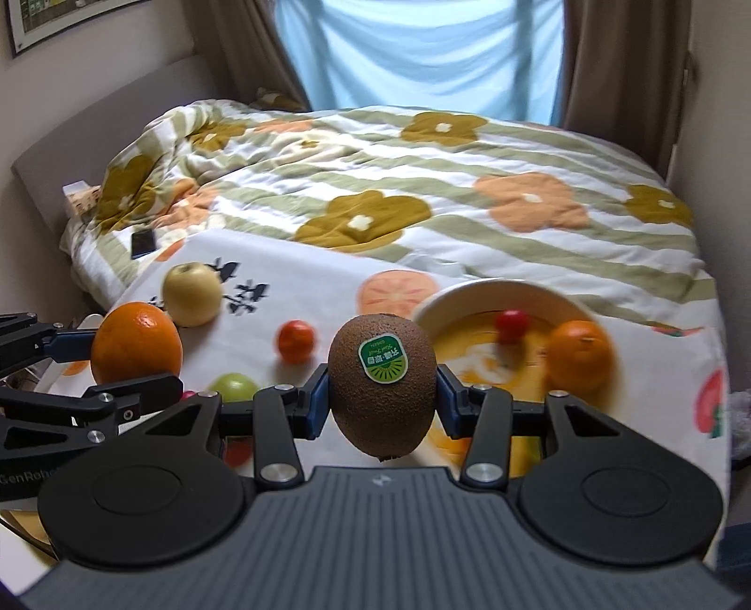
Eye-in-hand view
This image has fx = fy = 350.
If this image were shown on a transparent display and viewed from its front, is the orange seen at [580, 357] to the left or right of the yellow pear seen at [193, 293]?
right
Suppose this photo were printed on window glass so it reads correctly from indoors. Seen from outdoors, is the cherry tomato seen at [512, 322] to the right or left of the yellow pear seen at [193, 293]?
left
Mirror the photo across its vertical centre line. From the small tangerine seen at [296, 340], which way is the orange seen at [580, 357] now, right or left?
left
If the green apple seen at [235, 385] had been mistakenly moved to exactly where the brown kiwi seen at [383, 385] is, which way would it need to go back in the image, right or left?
left
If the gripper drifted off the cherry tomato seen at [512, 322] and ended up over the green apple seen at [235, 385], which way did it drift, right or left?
left
